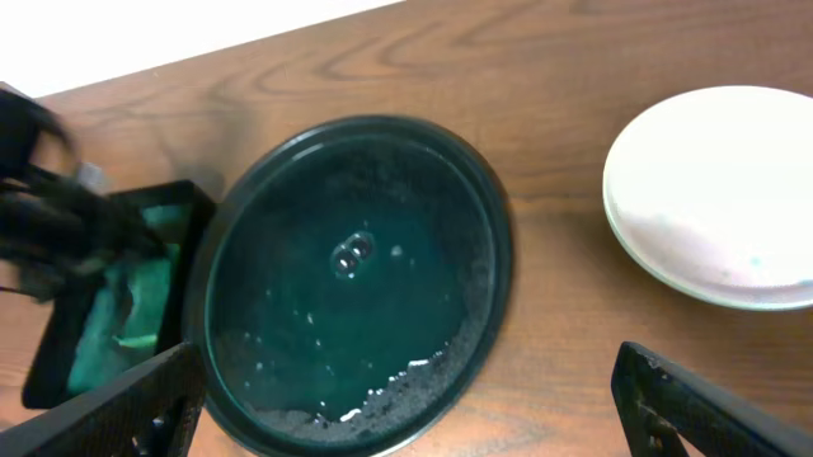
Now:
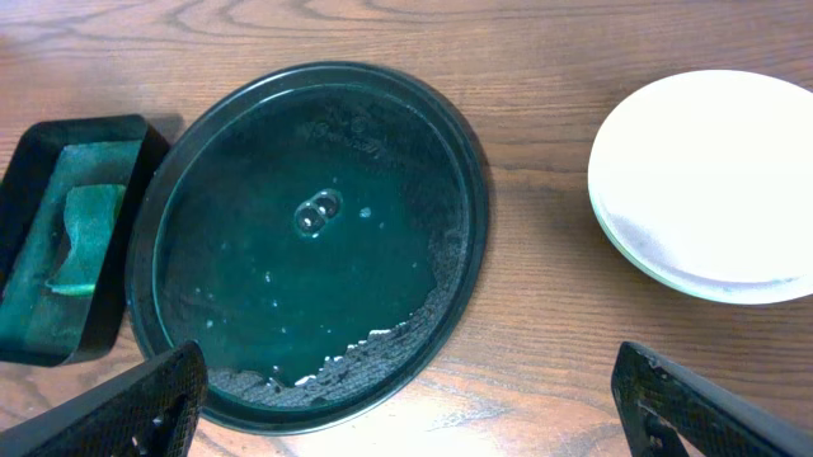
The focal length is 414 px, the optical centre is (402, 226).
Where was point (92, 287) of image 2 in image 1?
[154, 338]
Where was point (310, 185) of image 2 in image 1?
[344, 230]
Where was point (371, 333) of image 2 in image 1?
[410, 364]
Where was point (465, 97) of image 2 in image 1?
[481, 136]
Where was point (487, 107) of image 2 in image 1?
[502, 143]
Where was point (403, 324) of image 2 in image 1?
[439, 353]
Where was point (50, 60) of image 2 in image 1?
[111, 140]
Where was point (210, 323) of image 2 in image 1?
[259, 365]
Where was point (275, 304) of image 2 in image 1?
[318, 343]
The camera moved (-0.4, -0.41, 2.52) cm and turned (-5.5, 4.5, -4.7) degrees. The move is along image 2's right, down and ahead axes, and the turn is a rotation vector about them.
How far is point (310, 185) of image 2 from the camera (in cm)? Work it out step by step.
Match in image 1: (344, 230)
Lens distortion: small
Without the rotation = (344, 230) rotated by (5.5, -4.5, 4.7) degrees = (312, 184)
Shift in x = 312 - 310 = 2 px, too small to triangulate
Depth by eye ≈ 40.6 cm
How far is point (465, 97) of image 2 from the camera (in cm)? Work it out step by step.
Match in image 1: (481, 136)
Lens distortion: small
Without the rotation = (481, 136) rotated by (5.5, -4.5, 4.7) degrees = (458, 100)
Shift in x = 458 - 465 = -7 px, too small to triangulate
Depth by eye ≈ 40.6 cm
